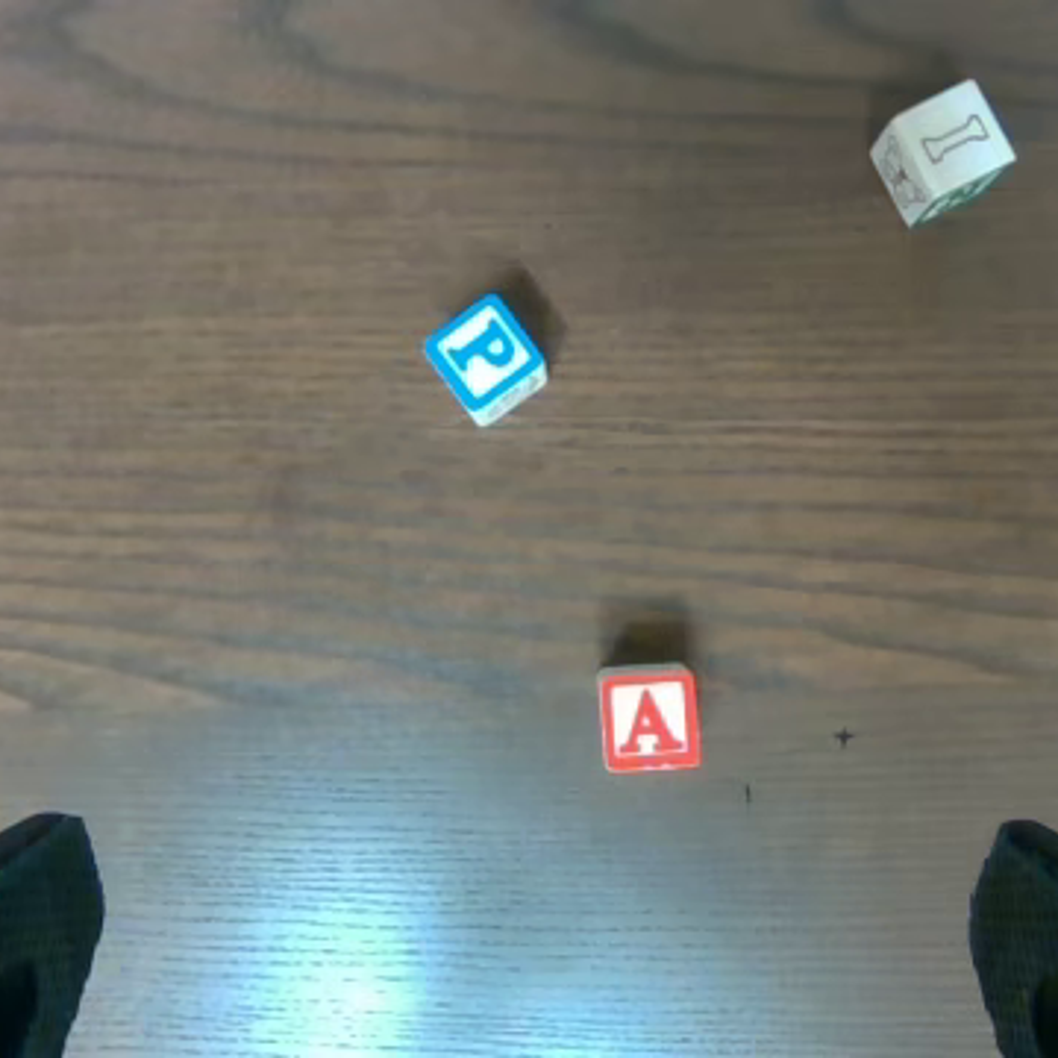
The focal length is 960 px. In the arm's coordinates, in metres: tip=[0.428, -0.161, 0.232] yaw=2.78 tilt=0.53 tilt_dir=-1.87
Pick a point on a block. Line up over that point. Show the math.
Block: at (941, 148)
Spot straight below the gripper: (545, 675)
Gap right in the picture: about 0.124 m
Gap up in the picture: about 0.171 m
Picture right, in the arm's axes = (cos(yaw), sin(yaw)) = (cos(2.78), sin(2.78)) = (-0.935, 0.354)
Picture up, in the arm's axes = (-sin(yaw), cos(yaw)) = (-0.354, -0.935)
Move = gap right * picture right + gap up * picture up = 0.124 * (-0.935, 0.354) + 0.171 * (-0.354, -0.935) = (-0.176, -0.116) m
New position = tip + move = (0.428, -0.161) + (-0.176, -0.116) = (0.252, -0.277) m
Length of the move = sqrt((-0.176)^2 + (-0.116)^2) = 0.211 m
Lined up before the move (within 0.02 m)? 0.211 >= 0.02, so no
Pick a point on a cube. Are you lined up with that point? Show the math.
Cube: at (648, 692)
Spot straight below the gripper: (545, 675)
Gap right in the picture: about 0.032 m
Gap up in the picture: about -0.002 m
Picture right, in the arm's axes = (cos(yaw), sin(yaw)) = (cos(2.78), sin(2.78)) = (-0.935, 0.354)
Picture up, in the arm's axes = (-sin(yaw), cos(yaw)) = (-0.354, -0.935)
Move = gap right * picture right + gap up * picture up = 0.032 * (-0.935, 0.354) + (-0.002) * (-0.354, -0.935) = (-0.029, 0.013) m
New position = tip + move = (0.428, -0.161) + (-0.029, 0.013) = (0.399, -0.148) m
Length of the move = sqrt((-0.029)^2 + 0.013^2) = 0.032 m
Lined up (within 0.02 m)? 0.032 >= 0.02, so no
